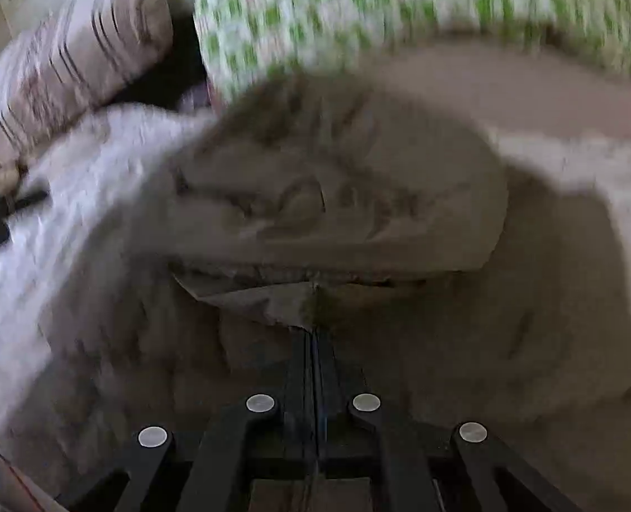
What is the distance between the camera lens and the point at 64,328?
220mm

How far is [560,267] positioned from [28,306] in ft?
1.738

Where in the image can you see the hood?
(338, 200)

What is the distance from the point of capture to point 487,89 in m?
0.390

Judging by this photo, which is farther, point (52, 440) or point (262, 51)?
point (262, 51)

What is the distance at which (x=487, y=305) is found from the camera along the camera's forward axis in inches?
7.50

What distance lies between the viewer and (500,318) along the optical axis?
18.6 cm

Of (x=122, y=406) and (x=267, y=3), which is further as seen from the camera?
(x=267, y=3)

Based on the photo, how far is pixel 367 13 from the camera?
0.318 meters

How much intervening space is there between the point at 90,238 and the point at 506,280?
0.361 metres

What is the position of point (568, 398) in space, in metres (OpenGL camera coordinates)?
(0.155, -0.089, -0.155)

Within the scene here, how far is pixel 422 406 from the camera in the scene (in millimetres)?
178

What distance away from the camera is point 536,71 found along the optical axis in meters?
0.355

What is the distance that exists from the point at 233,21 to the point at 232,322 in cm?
39.8

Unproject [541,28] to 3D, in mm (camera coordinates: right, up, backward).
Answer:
(304, 298, -306)

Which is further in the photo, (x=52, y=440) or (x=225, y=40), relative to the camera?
(x=225, y=40)

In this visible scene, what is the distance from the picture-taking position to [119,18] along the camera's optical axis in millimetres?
388

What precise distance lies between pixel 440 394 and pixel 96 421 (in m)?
0.228
